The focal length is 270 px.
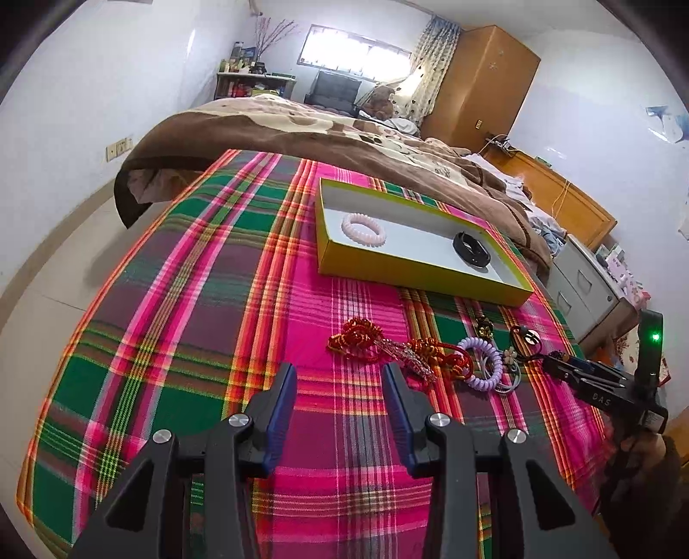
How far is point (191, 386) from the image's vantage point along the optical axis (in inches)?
4.94

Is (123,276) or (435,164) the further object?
(435,164)

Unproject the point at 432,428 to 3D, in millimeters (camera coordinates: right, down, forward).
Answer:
(29, 40, 73)

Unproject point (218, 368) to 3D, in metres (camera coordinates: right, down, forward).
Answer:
(-0.072, 0.040, 0.140)

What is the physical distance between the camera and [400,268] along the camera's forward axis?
22.7 cm

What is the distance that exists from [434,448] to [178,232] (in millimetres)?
248

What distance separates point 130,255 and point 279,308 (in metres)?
0.144

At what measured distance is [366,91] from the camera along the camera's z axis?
2122 millimetres

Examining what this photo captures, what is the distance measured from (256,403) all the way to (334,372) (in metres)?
0.082

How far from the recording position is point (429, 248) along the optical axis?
1.054ft

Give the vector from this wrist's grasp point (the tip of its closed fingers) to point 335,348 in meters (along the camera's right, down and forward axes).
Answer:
(-0.004, -0.003, 0.045)

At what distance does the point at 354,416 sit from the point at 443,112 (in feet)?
9.271

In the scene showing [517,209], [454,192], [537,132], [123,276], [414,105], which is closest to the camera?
[123,276]

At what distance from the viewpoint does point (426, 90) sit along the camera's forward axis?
81.14 inches

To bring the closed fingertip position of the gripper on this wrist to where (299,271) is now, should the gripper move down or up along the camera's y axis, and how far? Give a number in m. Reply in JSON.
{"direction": "up", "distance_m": 0.060}

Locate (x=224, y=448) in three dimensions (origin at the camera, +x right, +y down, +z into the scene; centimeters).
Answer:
(-3.4, 4.2, 6.2)

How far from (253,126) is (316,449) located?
881 mm

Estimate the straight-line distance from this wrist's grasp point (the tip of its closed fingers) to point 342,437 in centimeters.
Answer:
4.3

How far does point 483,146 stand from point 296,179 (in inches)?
93.70

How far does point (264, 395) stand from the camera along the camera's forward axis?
0.091 meters

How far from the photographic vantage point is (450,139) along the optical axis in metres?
1.872

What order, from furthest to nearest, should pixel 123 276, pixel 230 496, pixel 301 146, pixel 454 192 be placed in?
1. pixel 454 192
2. pixel 301 146
3. pixel 123 276
4. pixel 230 496

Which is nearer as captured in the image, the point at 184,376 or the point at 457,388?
the point at 184,376

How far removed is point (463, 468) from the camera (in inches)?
2.15

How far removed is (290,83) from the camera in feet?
6.380

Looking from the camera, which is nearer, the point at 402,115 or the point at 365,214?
the point at 365,214

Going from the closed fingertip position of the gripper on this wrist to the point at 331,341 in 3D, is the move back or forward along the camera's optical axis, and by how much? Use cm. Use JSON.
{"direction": "forward", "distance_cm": 4.4}
